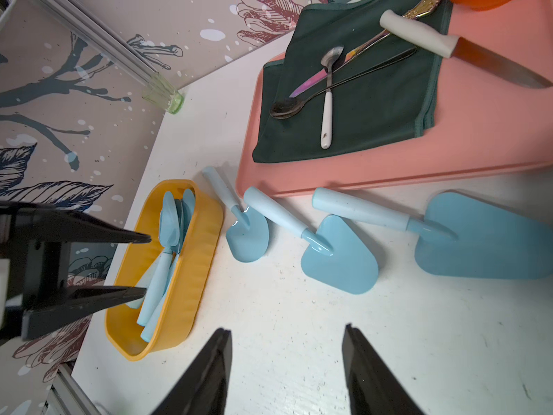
The pink tray at pixel <491, 144>, as compared with the dark green cloth at pixel <365, 108>, is found further to the right in the image.
To line up with the white-handled knife at pixel <419, 34>, the gripper should sidestep right.
Vertical direction of the white-handled knife at pixel <419, 34> from the pink tray at pixel <491, 144> in the frame: up
The vertical direction in the picture that takes the dark green cloth at pixel <365, 108> to the white-handled knife at pixel <419, 34> is up.
